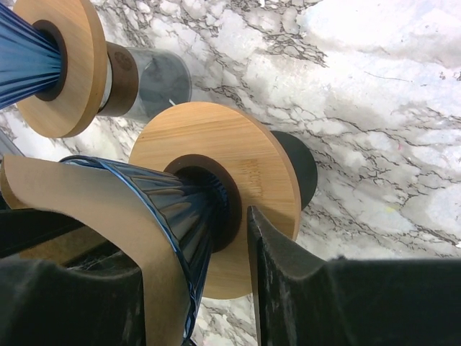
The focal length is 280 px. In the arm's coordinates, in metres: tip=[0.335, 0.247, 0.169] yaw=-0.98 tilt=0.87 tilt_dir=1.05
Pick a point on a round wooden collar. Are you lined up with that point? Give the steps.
Round wooden collar: at (215, 131)
Spot straight below the gripper: (231, 208)
Gap right in the picture ≈ -0.009 m
Gap up in the picture ≈ 0.042 m
Picture right, in the arm's axes = (cos(yaw), sin(yaw)) = (cos(-0.98), sin(-0.98)) = (0.557, -0.830)
Picture up, in the arm's axes = (-sin(yaw), cos(yaw)) = (0.830, 0.557)
Move = gap right × picture right + gap up × picture up = -0.009 × (0.557, -0.830) + 0.042 × (0.830, 0.557) = (0.030, 0.031) m
New position = tip + move = (0.335, 0.247) + (0.030, 0.031) = (0.365, 0.278) m
Length of the move = √(0.030² + 0.031²) = 0.043 m
Lined up (within 0.02 m)? 0.043 ≥ 0.02, so no
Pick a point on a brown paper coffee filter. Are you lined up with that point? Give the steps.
Brown paper coffee filter: at (88, 194)
Spot straight below the gripper: (231, 208)
Gap right in the picture ≈ -0.019 m
Gap up in the picture ≈ 0.018 m
Picture right, in the arm's axes = (cos(yaw), sin(yaw)) = (cos(-0.98), sin(-0.98)) = (0.557, -0.830)
Picture up, in the arm's axes = (-sin(yaw), cos(yaw)) = (0.830, 0.557)
Move = gap right × picture right + gap up × picture up = -0.019 × (0.557, -0.830) + 0.018 × (0.830, 0.557) = (0.004, 0.026) m
New position = tip + move = (0.335, 0.247) + (0.004, 0.026) = (0.339, 0.273) m
Length of the move = √(0.004² + 0.026²) = 0.026 m
Lined up (within 0.02 m)? 0.026 ≥ 0.02, so no
